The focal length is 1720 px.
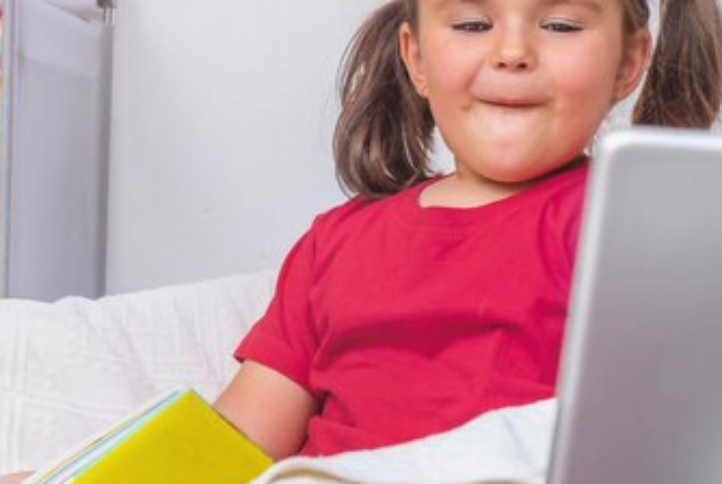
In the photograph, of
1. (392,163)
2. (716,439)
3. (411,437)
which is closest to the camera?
(716,439)

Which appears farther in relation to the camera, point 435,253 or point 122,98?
point 122,98

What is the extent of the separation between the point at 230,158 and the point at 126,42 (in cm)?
20

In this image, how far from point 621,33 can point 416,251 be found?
10.3 inches

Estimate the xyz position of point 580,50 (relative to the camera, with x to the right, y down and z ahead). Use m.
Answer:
(0.18, -0.16, 1.41)

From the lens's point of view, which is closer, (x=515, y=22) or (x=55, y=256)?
(x=515, y=22)

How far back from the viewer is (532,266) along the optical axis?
1.38 metres

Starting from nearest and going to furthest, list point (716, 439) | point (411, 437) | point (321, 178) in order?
point (716, 439)
point (411, 437)
point (321, 178)

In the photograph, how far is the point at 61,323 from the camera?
1.56 meters

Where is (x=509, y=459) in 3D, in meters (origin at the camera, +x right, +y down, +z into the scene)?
(0.08, 0.11, 0.89)

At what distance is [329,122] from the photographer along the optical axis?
211cm

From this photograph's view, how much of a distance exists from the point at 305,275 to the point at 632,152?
0.96 metres

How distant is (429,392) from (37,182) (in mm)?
725

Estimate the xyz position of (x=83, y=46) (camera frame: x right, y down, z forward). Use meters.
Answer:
(-0.33, -0.23, 2.06)

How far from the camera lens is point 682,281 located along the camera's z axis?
610 millimetres

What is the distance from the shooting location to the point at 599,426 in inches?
24.4

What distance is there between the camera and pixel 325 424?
1403 millimetres

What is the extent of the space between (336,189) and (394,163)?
0.43 metres

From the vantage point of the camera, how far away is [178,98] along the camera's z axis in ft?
7.03

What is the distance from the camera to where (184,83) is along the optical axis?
7.03 ft

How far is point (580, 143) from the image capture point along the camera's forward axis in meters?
1.45

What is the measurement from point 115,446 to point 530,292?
51 centimetres

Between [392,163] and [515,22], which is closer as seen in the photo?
[515,22]
